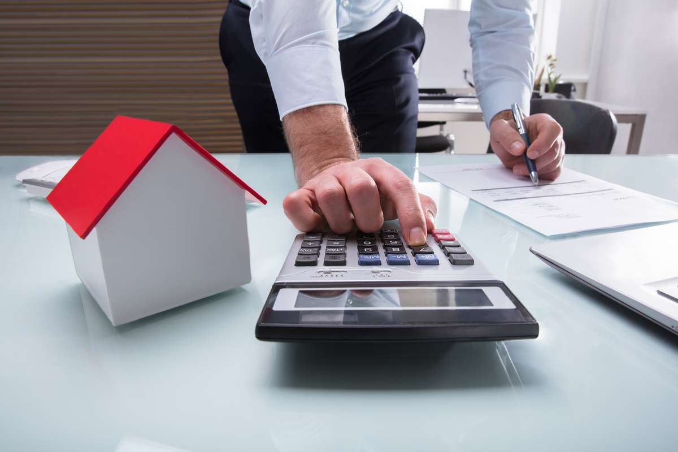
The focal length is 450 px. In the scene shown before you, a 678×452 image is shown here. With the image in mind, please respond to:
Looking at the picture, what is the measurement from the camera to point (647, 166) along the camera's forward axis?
0.74 meters

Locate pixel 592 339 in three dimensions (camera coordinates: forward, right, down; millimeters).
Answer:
(250, 142, 63)

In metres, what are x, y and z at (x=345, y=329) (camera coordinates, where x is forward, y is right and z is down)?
(0.21, 0.00, 0.05)

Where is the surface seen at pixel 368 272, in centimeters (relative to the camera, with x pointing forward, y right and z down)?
(28, 2, 3)

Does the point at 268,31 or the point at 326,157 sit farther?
the point at 268,31

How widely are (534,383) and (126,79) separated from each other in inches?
84.6

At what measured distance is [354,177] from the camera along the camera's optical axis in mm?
354

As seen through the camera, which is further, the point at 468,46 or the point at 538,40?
the point at 538,40

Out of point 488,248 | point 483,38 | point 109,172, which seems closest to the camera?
point 109,172

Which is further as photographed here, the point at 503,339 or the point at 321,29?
the point at 321,29

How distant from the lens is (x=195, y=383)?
208mm

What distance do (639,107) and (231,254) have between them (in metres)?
3.23

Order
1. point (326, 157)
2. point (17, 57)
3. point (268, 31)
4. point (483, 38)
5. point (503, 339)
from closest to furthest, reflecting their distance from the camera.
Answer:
point (503, 339)
point (326, 157)
point (268, 31)
point (483, 38)
point (17, 57)

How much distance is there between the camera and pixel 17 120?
1995 mm

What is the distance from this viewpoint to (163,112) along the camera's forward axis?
202 centimetres

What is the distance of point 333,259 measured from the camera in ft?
0.97

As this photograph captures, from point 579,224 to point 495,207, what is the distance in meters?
0.09

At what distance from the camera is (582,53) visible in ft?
10.6

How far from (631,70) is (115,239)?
3.46 m

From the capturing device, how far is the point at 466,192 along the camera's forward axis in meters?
0.58

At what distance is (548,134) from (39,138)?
7.23ft

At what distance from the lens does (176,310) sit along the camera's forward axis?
0.90ft

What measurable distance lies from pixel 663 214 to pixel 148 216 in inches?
20.0
